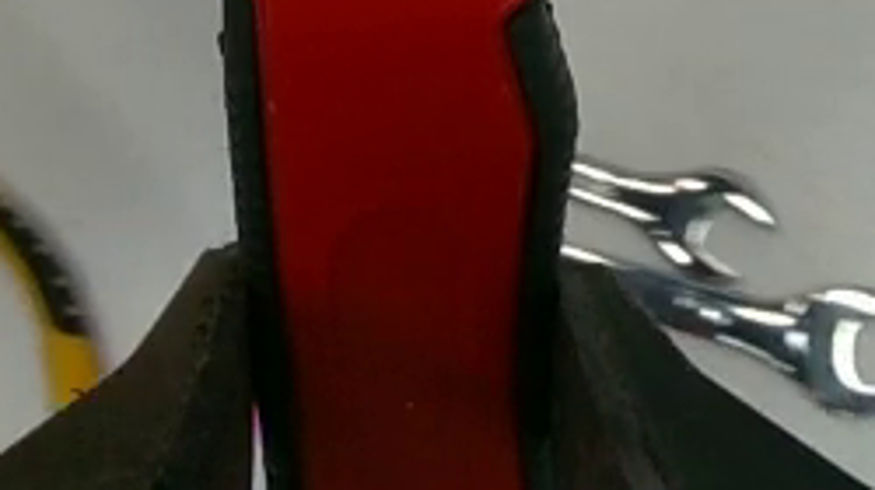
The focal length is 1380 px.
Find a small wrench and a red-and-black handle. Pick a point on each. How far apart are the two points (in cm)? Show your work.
Small wrench: pixel (673, 208), depth ≈ 36.3 cm
Red-and-black handle: pixel (400, 110), depth ≈ 12.2 cm
Difference across the image ≈ 7.5 cm
Depth difference = 36.3 - 12.2 = 24.1 cm
Distance = √(difference across the image² + depth difference²) = √(7.5² + 24.1²) = 25.2 cm
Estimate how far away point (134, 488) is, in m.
0.08
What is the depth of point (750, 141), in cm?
36.3
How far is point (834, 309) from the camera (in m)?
0.35
